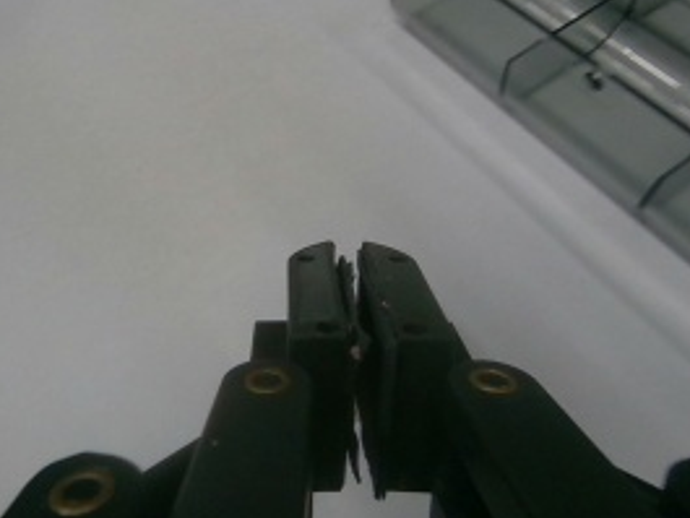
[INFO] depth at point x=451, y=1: 9.0 in.
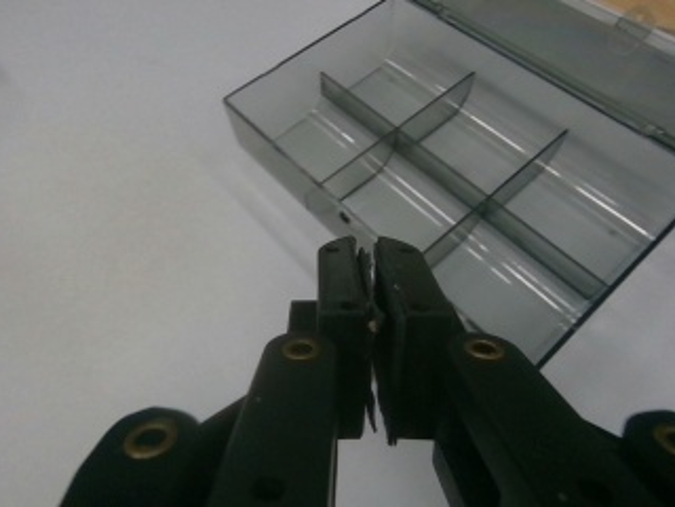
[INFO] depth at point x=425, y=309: 3.0 in.
